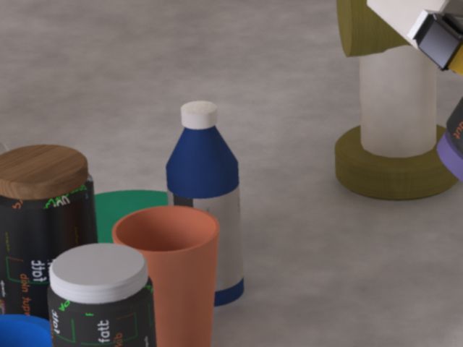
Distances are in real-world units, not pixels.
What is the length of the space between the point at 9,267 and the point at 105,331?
0.202 metres

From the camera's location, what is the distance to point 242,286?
1.679 meters

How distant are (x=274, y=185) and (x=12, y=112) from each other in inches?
13.67

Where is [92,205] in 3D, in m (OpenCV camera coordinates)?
(-0.114, 0.026, 1.585)

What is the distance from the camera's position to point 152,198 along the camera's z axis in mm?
1835

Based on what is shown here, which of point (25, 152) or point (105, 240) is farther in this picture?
point (105, 240)

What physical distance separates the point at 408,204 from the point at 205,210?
27.8 centimetres

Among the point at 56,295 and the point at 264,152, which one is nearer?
the point at 56,295

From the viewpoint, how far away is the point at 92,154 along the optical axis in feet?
6.452

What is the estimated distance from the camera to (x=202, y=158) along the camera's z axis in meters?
1.612

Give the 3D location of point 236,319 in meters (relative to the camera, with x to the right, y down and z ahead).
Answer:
(0.004, 0.123, 1.640)

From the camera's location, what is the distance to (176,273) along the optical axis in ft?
4.986

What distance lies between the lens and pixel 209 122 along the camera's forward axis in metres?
1.610

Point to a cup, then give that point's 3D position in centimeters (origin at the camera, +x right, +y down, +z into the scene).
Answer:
(177, 269), at (-4.2, 7.5, 151.8)

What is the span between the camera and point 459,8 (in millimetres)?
1342

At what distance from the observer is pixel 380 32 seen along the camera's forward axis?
177.7 cm

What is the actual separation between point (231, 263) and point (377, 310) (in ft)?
0.427

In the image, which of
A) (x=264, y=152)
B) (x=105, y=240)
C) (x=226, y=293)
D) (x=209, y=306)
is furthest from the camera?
(x=264, y=152)
